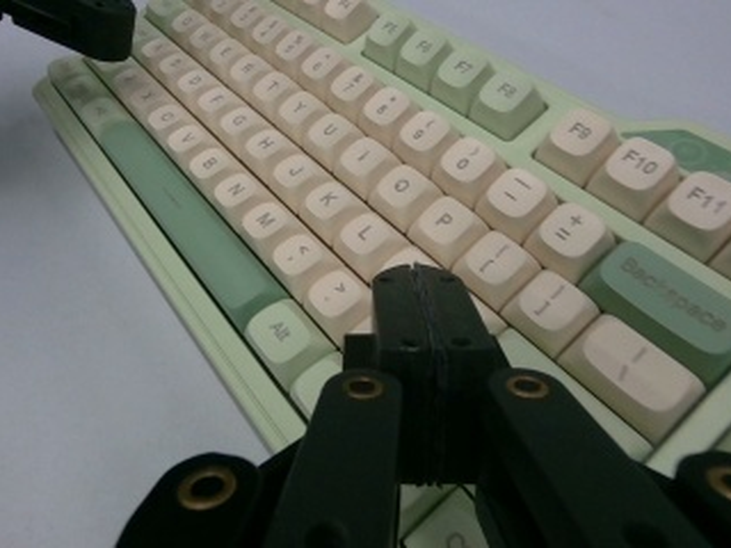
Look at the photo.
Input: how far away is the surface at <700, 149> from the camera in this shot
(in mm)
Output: 140
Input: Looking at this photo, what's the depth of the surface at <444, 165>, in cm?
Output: 15.1
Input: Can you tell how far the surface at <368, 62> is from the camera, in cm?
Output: 19.2
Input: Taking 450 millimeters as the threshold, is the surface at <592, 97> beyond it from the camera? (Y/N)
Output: N.
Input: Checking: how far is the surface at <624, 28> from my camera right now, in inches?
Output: 8.6
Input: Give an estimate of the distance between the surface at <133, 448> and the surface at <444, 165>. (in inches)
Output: 5.2
